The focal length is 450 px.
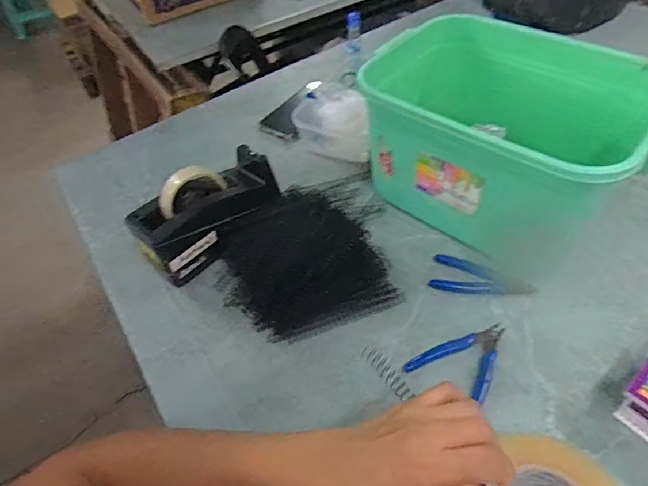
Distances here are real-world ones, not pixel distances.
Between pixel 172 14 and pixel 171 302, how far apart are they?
1.388 meters

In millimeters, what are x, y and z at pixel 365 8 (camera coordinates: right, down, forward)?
(152, -865, 1677)

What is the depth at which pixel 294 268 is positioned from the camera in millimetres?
568

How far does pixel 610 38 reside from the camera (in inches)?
39.73

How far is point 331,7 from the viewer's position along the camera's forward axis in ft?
5.250

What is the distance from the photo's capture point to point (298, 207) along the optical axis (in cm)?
61.6

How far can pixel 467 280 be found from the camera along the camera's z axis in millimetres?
585

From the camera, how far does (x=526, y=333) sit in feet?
1.727

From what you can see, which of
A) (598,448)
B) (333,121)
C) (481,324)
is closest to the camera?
(598,448)

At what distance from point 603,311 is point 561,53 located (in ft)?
1.104

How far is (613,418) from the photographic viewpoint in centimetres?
45.6

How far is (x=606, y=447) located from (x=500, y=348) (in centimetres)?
13.0

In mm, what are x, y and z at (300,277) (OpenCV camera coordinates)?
(-30, 43, 567)

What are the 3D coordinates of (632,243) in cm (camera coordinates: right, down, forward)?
(40.3, 0.0, 59.4)

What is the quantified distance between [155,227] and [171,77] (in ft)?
3.609

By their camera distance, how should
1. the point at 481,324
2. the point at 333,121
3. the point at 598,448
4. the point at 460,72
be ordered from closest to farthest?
1. the point at 598,448
2. the point at 481,324
3. the point at 460,72
4. the point at 333,121

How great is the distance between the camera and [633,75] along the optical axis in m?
0.551

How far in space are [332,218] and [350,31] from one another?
0.540m

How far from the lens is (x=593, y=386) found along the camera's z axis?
48.0 cm

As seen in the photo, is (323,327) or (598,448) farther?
(323,327)

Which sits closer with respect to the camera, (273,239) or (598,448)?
(598,448)

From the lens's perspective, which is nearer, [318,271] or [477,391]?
[477,391]

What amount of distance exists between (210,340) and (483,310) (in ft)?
1.108
